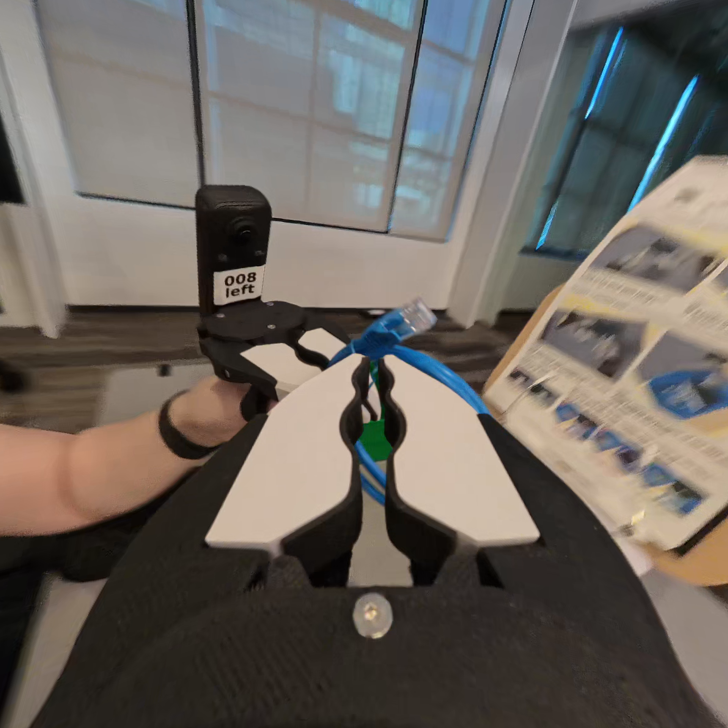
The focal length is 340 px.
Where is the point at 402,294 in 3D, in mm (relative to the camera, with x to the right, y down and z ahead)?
(416, -711, 3558)

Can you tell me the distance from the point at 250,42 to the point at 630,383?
117.56 inches

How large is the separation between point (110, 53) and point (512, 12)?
2.866 metres

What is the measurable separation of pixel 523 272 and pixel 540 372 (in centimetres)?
415.2

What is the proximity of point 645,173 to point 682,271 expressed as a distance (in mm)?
5608

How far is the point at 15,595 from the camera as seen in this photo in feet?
1.551

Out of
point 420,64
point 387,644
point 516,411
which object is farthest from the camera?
point 420,64

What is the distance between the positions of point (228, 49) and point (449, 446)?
10.070 feet

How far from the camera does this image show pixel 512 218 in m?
3.337

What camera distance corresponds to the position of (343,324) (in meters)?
3.069

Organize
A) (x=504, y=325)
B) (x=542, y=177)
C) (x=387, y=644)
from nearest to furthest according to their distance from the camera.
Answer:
1. (x=387, y=644)
2. (x=542, y=177)
3. (x=504, y=325)

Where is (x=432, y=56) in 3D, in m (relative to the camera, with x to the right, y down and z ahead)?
(0.553, -2.408, 2.762)

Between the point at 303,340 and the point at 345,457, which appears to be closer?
the point at 345,457

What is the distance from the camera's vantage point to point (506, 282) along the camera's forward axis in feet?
11.741

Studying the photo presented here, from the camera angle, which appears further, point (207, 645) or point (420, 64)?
point (420, 64)

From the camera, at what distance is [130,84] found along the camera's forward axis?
2150mm

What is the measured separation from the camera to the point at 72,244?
2.316 metres

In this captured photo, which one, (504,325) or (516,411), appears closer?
(516,411)

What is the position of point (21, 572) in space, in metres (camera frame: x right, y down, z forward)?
(-0.484, 0.298, 0.492)

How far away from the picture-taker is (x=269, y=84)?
2.422 metres

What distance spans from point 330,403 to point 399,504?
0.039m

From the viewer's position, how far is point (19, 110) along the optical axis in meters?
1.978

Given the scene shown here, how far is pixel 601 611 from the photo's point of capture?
0.167 feet
